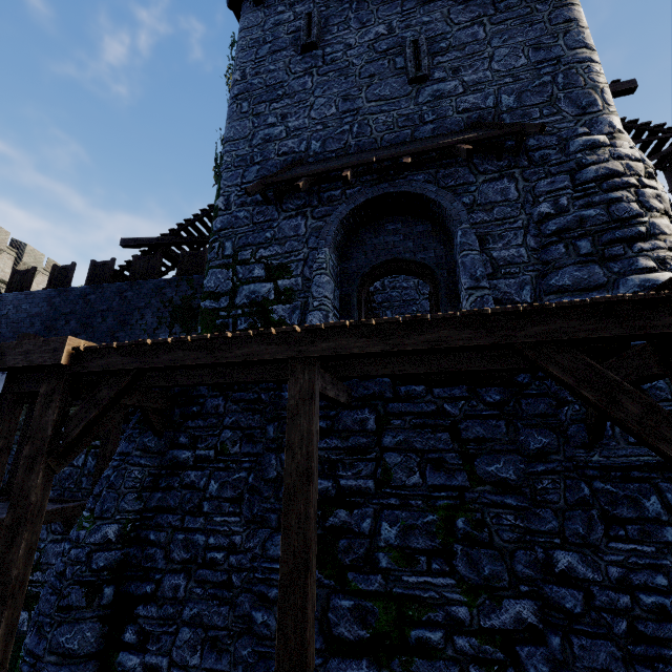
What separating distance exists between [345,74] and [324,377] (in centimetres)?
931

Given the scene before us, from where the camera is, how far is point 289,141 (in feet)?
30.6

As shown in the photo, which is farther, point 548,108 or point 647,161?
point 548,108

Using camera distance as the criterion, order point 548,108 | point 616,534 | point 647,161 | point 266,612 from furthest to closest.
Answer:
1. point 548,108
2. point 647,161
3. point 266,612
4. point 616,534

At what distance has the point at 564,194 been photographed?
660 cm

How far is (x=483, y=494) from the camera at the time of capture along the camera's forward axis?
17.0 feet

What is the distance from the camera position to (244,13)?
1188 centimetres

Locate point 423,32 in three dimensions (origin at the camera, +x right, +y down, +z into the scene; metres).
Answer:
(2.40, -8.31, 9.19)

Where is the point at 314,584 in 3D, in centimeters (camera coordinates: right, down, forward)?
(-23, 262, 354)

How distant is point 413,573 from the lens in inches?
195

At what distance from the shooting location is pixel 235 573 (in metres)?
5.51

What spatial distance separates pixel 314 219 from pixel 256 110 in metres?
4.68

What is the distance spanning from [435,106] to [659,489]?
885 cm

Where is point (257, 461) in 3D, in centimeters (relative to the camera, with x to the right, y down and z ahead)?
(-148, 238, 637)

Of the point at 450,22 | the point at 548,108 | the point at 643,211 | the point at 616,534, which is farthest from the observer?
the point at 450,22

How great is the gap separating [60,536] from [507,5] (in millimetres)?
19285

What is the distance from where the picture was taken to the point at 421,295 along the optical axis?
50.5ft

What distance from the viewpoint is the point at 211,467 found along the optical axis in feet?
21.3

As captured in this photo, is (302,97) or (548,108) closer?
(548,108)

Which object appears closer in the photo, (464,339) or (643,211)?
(464,339)

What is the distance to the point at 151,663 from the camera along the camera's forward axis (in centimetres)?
514

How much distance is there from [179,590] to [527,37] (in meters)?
13.8

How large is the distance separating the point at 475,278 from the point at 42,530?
46.1ft
